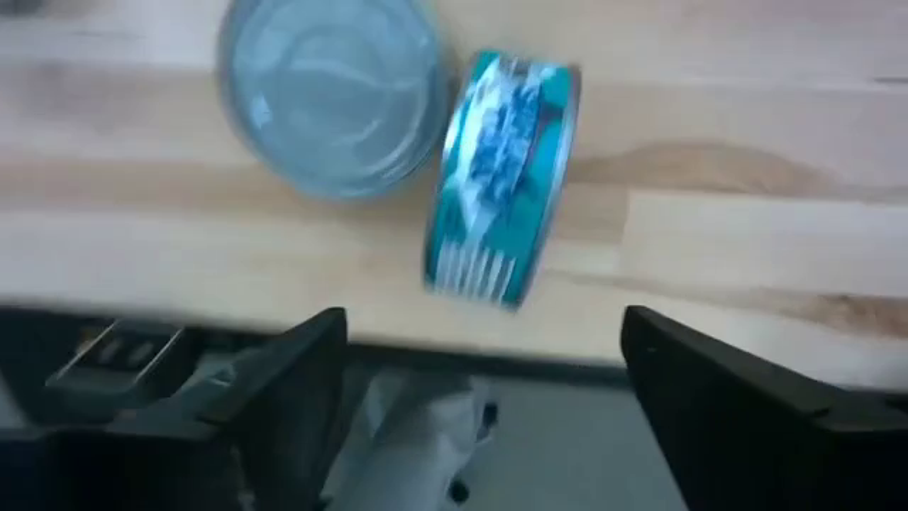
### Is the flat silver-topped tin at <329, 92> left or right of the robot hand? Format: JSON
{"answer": "left"}

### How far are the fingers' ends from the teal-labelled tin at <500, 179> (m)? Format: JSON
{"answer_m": 0.040}

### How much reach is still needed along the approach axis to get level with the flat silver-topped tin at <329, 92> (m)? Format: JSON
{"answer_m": 0.081}

